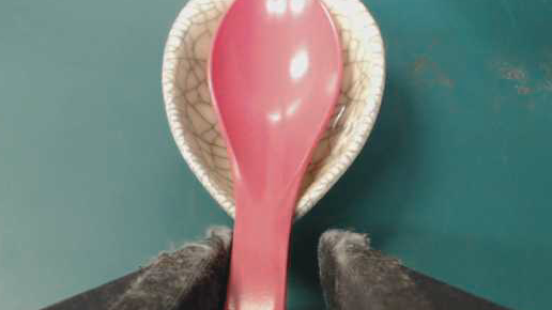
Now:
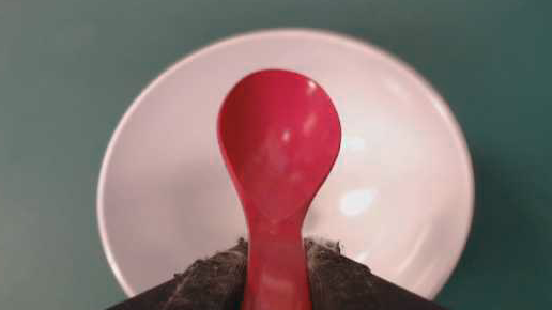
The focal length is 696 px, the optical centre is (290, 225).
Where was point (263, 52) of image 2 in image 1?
out of view
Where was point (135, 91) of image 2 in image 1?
out of view
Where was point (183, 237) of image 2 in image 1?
out of view
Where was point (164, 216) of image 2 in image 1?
out of view
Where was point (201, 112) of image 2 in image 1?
out of view
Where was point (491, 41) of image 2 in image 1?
out of view
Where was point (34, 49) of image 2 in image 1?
out of view
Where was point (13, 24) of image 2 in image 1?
out of view
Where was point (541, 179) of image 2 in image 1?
out of view
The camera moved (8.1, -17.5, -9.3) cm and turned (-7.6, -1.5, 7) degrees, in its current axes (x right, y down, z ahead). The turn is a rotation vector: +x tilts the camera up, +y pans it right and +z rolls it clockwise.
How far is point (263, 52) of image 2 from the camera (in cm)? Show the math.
In image 1: out of view, so can't triangulate
Estimated depth: about 32.5 cm
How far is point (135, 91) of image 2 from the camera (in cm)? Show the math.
In image 1: out of view, so can't triangulate
Estimated depth: about 38.8 cm
